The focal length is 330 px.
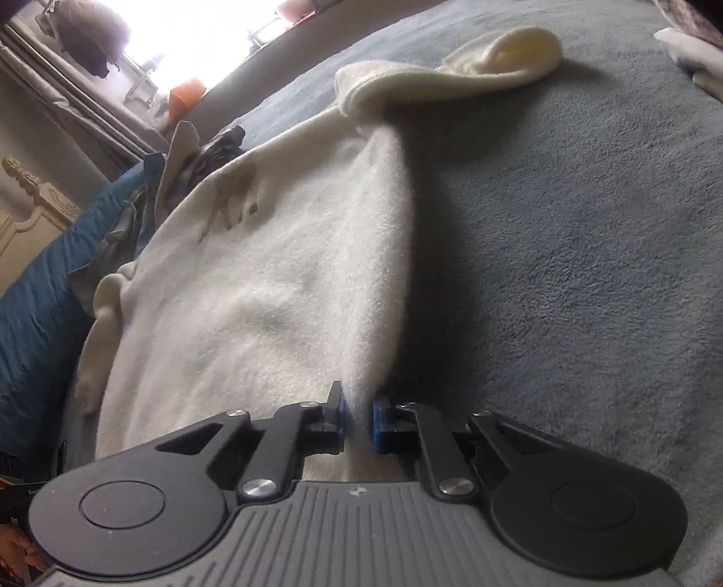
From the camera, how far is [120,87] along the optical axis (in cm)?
143.0

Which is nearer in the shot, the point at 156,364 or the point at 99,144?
the point at 156,364

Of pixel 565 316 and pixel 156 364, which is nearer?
pixel 565 316

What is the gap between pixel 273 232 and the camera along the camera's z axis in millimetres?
299

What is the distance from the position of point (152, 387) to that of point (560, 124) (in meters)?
0.44

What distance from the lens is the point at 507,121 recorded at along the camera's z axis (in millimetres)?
225

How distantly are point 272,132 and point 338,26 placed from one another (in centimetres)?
108.8

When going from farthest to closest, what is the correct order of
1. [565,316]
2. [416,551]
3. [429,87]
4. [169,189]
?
[169,189] → [429,87] → [565,316] → [416,551]

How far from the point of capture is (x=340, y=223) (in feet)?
0.82

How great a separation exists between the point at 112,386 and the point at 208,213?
25.8cm

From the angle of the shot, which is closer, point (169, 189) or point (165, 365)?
point (165, 365)

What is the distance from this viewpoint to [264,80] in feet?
4.24

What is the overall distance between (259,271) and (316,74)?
667 mm

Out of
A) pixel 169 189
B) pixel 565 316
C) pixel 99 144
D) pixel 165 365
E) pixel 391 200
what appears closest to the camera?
pixel 565 316

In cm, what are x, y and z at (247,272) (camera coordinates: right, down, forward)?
(-9.9, -3.4, 29.1)

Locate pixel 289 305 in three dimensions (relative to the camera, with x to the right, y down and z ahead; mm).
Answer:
(-49, -3, 236)

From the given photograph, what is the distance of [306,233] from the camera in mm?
268

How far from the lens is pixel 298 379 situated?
19.9cm

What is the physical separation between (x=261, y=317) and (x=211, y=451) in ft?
0.61

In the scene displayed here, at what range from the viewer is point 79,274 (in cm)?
63.0

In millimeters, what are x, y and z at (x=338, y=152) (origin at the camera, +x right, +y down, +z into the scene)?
(-20, -152, 302)

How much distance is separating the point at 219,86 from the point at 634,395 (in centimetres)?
184.1

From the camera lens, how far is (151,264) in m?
0.40
